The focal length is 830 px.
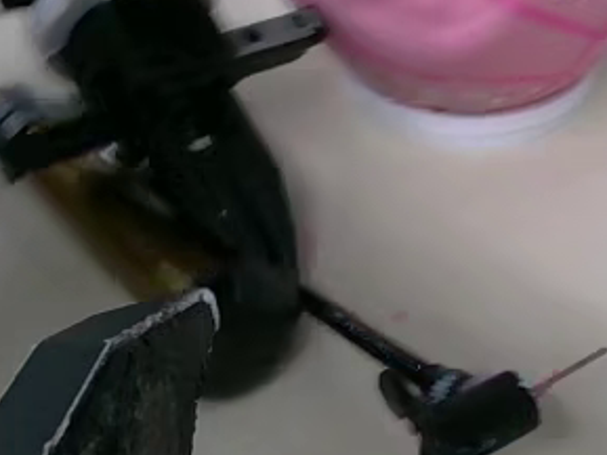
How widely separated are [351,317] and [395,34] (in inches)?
4.08

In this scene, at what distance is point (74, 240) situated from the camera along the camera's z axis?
314 millimetres

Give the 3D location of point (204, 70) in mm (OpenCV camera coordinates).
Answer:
(-29, -49, 264)

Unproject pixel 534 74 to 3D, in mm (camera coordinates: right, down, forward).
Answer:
(80, -53, 281)

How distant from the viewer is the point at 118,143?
0.29 metres

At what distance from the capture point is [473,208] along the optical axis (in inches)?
11.90

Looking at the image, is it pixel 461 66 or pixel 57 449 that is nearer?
pixel 57 449

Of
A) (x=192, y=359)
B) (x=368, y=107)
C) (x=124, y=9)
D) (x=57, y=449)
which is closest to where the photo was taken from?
(x=57, y=449)

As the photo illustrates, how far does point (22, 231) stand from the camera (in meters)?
0.32

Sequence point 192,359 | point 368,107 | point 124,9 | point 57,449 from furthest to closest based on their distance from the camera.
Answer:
point 368,107, point 124,9, point 192,359, point 57,449

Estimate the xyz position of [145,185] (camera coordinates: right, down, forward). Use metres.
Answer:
(-0.053, -0.014, 0.295)

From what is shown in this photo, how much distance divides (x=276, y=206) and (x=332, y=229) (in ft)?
0.13

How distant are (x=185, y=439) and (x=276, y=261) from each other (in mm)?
167

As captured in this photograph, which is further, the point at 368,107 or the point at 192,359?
the point at 368,107

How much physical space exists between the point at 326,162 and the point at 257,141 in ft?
0.20

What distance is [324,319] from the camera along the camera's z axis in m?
0.27

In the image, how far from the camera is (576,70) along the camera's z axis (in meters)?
0.29

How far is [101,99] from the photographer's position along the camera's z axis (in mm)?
272

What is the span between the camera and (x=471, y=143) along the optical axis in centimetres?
33.4

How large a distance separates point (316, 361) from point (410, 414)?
48 millimetres

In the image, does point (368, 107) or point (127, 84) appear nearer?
point (127, 84)

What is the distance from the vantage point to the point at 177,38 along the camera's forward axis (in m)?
0.26

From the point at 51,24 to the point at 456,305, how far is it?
15.4 centimetres
